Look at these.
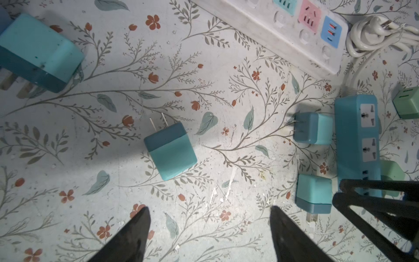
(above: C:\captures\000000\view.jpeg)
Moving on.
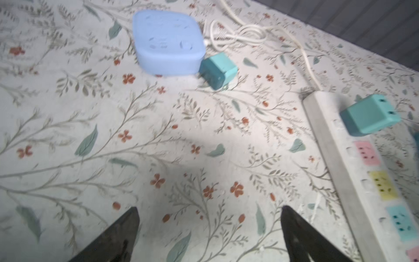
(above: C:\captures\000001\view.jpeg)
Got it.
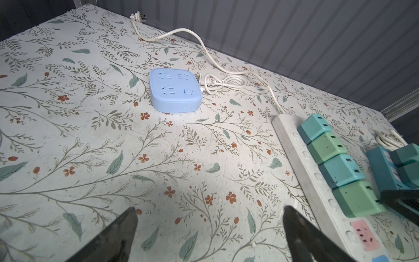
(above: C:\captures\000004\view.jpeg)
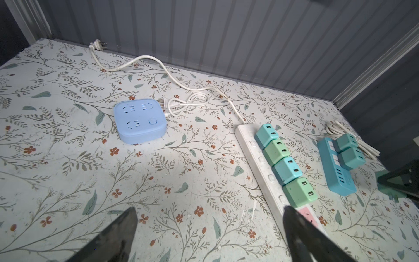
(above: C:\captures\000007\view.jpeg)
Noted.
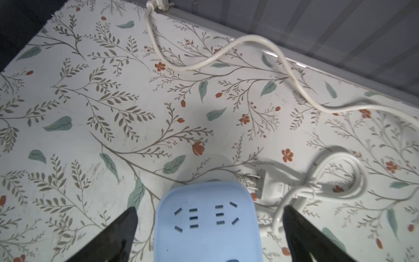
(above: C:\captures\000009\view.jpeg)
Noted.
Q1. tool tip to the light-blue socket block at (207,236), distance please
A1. 57 mm

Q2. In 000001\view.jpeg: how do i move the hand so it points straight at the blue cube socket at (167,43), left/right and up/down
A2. left by 55 mm, up by 98 mm

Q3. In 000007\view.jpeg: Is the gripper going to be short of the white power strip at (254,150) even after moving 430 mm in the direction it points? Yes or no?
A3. no

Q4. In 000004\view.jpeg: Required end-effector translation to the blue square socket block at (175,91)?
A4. left by 62 mm, up by 25 mm, forward by 225 mm

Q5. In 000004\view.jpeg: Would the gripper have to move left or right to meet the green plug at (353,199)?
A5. right

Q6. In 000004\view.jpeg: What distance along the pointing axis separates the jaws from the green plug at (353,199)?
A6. 92 mm

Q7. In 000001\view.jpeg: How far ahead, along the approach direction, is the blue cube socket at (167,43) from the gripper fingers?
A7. 170 mm

